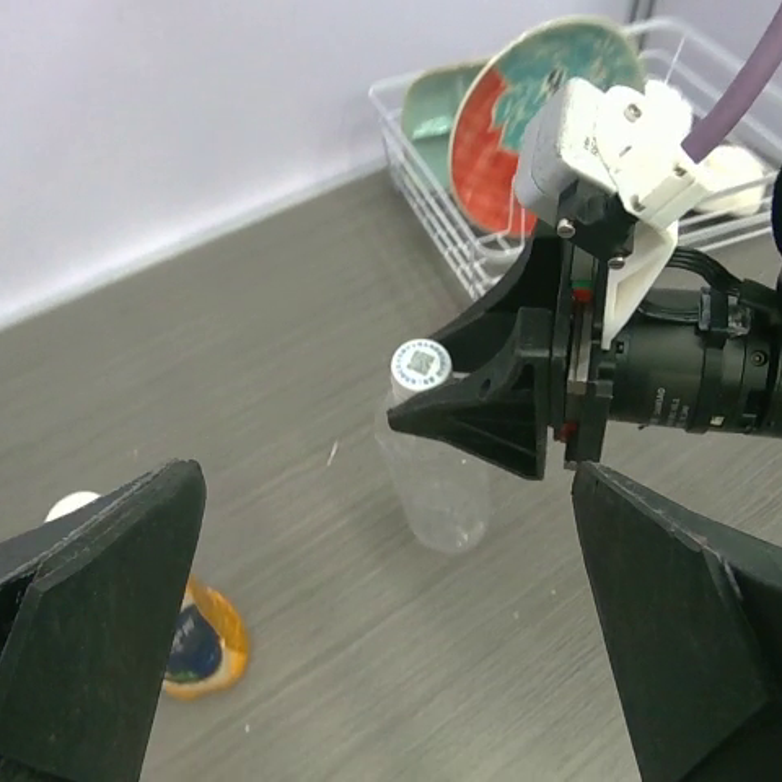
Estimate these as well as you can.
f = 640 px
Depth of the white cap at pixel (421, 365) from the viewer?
about 0.308 m
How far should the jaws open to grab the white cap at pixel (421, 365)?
about 0.029 m
